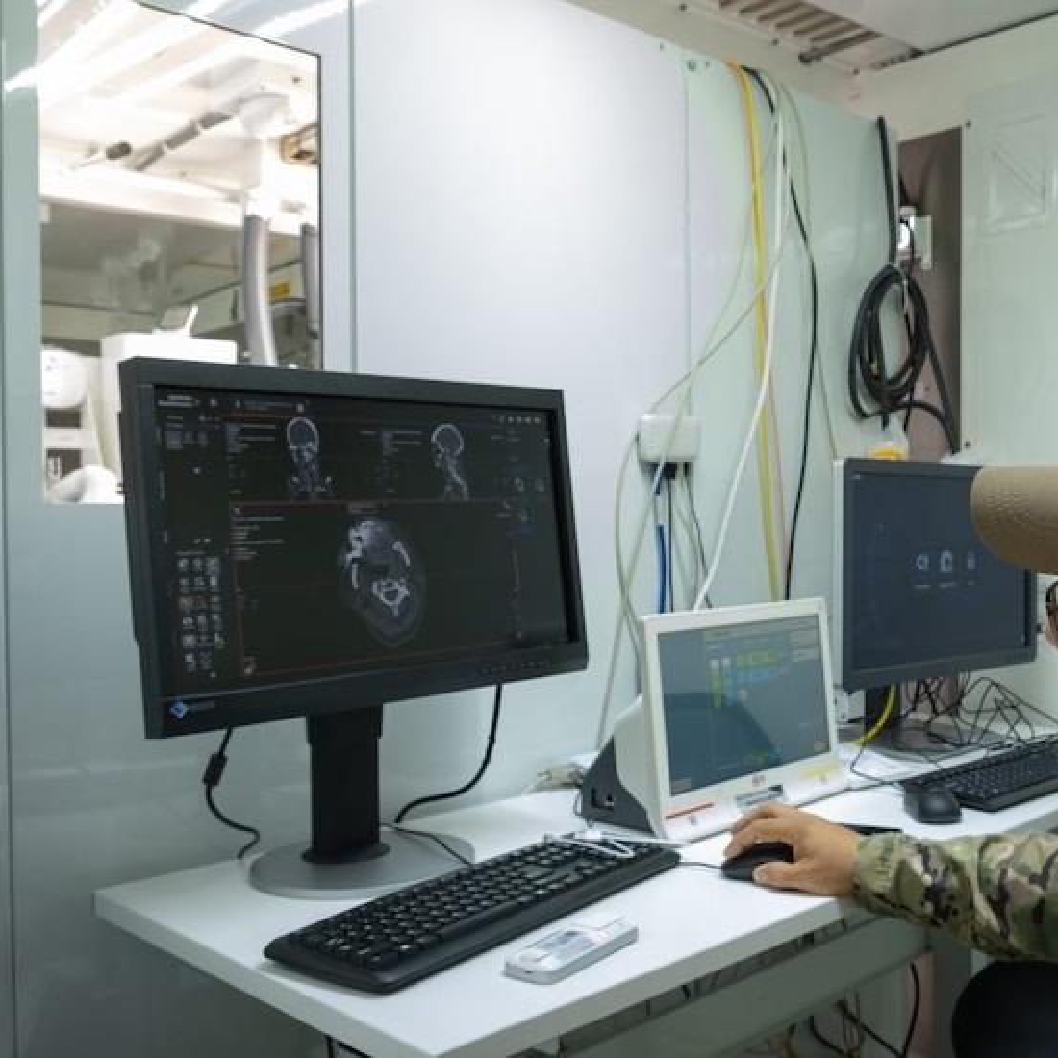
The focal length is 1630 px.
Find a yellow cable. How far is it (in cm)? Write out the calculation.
Position in the image: (760, 326)
Edge pixels: (737, 64), (772, 595)
Span in pixels = √((772 - 737)² + (595 - 64)²) = 532 px
Real span ≈ 74.8 cm
Distance from the camera = focal length · real span / span in pixels = 1630 · 74.8 / 532 = 229.2 cm
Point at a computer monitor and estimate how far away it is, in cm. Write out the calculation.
Position in the image: (339, 570)
Edge pixels: (316, 374), (385, 889)
Span in pixels = √((385 - 316)² + (889 - 374)²) = 520 px
Real span ≈ 49.7 cm
Distance from the camera = focal length · real span / span in pixels = 1630 · 49.7 / 520 = 155.8 cm
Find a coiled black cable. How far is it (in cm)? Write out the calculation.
Position in the image: (916, 326)
Edge pixels: (878, 122), (901, 410)
Span in pixels = √((901 - 878)² + (410 - 122)²) = 289 px
Real span ≈ 43.6 cm
Distance from the camera = focal length · real span / span in pixels = 1630 · 43.6 / 289 = 245.9 cm
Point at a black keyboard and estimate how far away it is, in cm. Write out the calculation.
Position in the image: (460, 912)
Edge pixels: (272, 958), (672, 851)
Span in pixels = √((672 - 272)² + (958 - 851)²) = 414 px
Real span ≈ 35.9 cm
Distance from the camera = focal length · real span / span in pixels = 1630 · 35.9 / 414 = 141.3 cm
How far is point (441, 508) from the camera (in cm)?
163.8
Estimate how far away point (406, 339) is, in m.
1.829
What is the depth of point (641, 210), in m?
2.104
